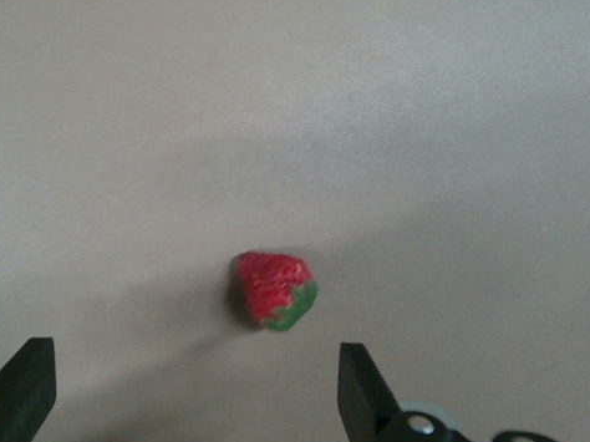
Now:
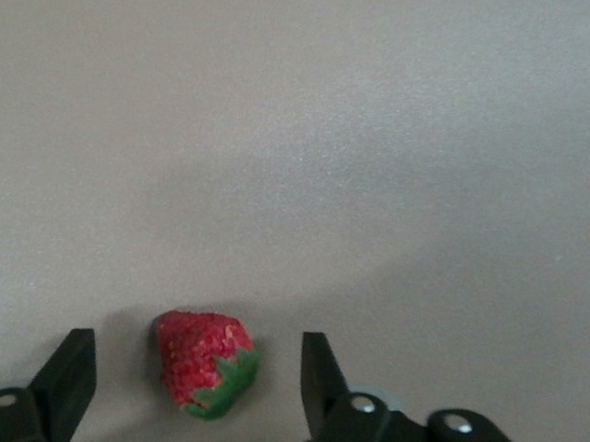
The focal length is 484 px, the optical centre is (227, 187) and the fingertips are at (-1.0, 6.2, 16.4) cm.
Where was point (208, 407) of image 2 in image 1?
[284, 320]
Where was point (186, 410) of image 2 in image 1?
[265, 322]
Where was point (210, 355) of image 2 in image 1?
[286, 283]
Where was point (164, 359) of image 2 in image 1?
[247, 286]
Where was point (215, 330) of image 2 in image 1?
[289, 265]
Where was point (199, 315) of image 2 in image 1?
[272, 255]
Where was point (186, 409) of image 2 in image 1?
[265, 321]
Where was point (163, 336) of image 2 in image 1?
[245, 269]
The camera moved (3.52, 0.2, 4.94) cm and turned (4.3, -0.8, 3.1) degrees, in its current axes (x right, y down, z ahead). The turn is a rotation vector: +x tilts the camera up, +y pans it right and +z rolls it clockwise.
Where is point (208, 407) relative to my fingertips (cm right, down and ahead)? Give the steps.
Match in image 1: (284, 320)
Lens distortion: small
Corrected for the turn = (284, 320) rotated by (-4.3, 0.8, -3.1) degrees = (301, 357)
Shift in x = 301 - 208 = 93 px
Pixels from centre = 301 - 227 = 74 px
Depth = (focal length * move right - pixels from centre * move ahead) / shift = (484 * 3.52 - 74 * 4.94) / 93 = (1703.68 - 365.56) / 93 = 1338.12 / 93 = 14.4 cm
Right of the camera = (x - centre x) * depth / focal length = (208 - 227) * 14.4 / 484 = -0.6 cm
Down from the camera = (y - centre y) * depth / focal length = (407 - 187) * 14.4 / 484 = 6.5 cm
From the fingertips = (right, down, depth) - fingertips = (-0.6, 6.5, 14.4) - (-1.0, 6.2, 16.4) = (0.4, 0.3, -2.0) cm
Between the fingers? yes
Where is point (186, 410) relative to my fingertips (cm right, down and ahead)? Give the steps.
Match in image 1: (265, 322)
Lens distortion: small
Corrected for the turn = (265, 322) rotated by (-4.3, 0.8, -3.1) degrees = (281, 360)
Shift in x = 281 - 186 = 95 px
Pixels from centre = 281 - 227 = 54 px
Depth = (focal length * move right - pixels from centre * move ahead) / shift = (484 * 3.52 - 54 * 4.94) / 95 = (1703.68 - 266.76) / 95 = 1436.92 / 95 = 15.1 cm
Right of the camera = (x - centre x) * depth / focal length = (186 - 227) * 15.1 / 484 = -1.3 cm
Down from the camera = (y - centre y) * depth / focal length = (410 - 187) * 15.1 / 484 = 7.0 cm
From the fingertips = (right, down, depth) - fingertips = (-1.3, 7.0, 15.1) - (-1.0, 6.2, 16.4) = (-0.3, 0.8, -1.3) cm
Between the fingers? yes
